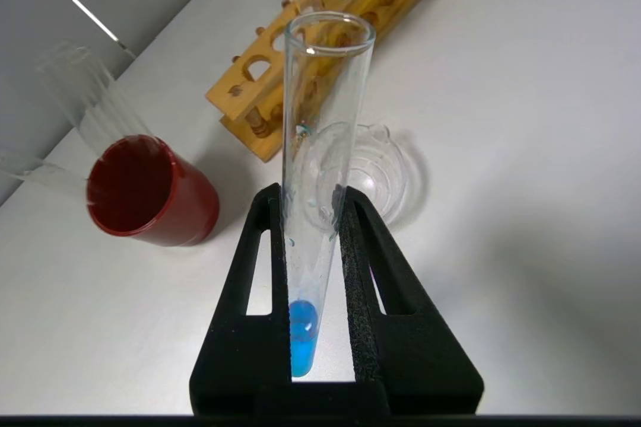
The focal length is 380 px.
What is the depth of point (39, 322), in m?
0.401
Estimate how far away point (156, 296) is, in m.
0.367
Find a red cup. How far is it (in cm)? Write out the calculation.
Pixel: (151, 194)
Endpoints: (89, 176), (218, 205)
Size in pixels = √((218 - 89)² + (205 - 176)²) = 132 px
Real size ≈ 11.1 cm
Distance = focal length · real size / size in pixels = 380 · 11.1 / 132 = 32.0 cm
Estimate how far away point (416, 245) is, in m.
0.306
